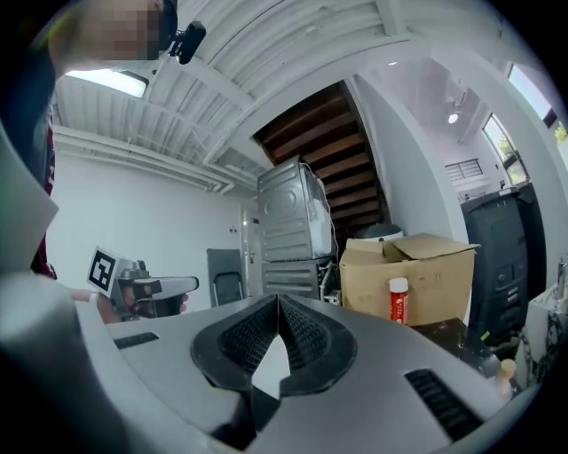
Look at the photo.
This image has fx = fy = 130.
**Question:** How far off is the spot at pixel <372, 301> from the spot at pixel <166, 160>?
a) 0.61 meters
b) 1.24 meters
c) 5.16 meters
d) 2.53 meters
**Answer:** d) 2.53 meters

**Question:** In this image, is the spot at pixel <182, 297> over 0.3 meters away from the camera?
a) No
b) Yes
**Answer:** a) No

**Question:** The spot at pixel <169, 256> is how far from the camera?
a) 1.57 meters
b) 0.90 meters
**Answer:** a) 1.57 meters

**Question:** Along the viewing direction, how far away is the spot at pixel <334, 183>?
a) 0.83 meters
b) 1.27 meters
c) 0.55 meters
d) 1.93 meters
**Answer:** d) 1.93 meters

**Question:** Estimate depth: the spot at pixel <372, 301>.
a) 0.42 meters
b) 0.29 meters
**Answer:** a) 0.42 meters

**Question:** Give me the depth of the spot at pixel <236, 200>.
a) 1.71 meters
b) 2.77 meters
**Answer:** b) 2.77 meters

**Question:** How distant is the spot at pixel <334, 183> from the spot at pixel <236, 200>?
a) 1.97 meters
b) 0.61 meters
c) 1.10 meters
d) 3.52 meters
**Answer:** a) 1.97 meters

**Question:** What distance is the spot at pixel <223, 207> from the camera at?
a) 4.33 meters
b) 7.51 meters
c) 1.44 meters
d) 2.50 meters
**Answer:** d) 2.50 meters

